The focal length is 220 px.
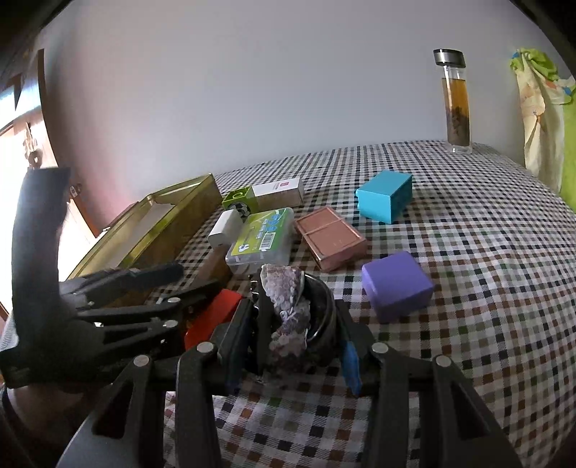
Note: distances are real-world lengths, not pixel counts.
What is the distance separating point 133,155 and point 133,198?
0.625ft

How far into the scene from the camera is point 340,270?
17.1 centimetres

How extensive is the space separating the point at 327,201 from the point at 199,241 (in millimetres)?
173

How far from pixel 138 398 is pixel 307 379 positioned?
91 millimetres

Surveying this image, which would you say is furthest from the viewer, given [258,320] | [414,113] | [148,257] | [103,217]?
[103,217]

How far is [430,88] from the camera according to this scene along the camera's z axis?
1.019ft

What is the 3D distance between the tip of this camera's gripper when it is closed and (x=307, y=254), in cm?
7.6

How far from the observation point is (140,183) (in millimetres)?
634

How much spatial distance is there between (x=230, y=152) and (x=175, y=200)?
202 millimetres

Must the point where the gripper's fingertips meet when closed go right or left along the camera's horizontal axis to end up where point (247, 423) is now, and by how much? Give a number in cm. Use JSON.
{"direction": "left", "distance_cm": 2.5}

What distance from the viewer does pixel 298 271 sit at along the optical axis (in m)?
0.119

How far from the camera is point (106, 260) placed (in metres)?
0.302

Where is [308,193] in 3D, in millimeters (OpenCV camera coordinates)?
(25, -74, 296)

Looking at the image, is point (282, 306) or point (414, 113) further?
point (414, 113)

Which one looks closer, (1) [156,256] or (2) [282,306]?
(2) [282,306]

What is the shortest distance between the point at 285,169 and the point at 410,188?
0.265 metres

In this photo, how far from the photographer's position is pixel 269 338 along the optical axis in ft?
0.304

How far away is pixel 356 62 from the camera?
1.060 ft

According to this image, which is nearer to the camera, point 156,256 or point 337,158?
point 156,256

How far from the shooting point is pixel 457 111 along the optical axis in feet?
0.872

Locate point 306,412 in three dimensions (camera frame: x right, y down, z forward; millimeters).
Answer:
(9, 88, 93)

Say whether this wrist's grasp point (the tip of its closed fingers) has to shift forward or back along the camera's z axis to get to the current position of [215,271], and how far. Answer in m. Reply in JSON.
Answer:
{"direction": "forward", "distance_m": 0.048}

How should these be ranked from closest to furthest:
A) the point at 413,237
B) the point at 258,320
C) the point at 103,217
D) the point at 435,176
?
the point at 258,320, the point at 413,237, the point at 435,176, the point at 103,217

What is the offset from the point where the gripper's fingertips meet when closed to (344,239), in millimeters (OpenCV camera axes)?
(42, -43, 44)

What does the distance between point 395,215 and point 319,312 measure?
14.8 centimetres

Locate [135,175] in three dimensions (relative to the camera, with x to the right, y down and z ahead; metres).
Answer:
(-0.552, -0.256, 0.617)

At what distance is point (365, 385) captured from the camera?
6.0 centimetres
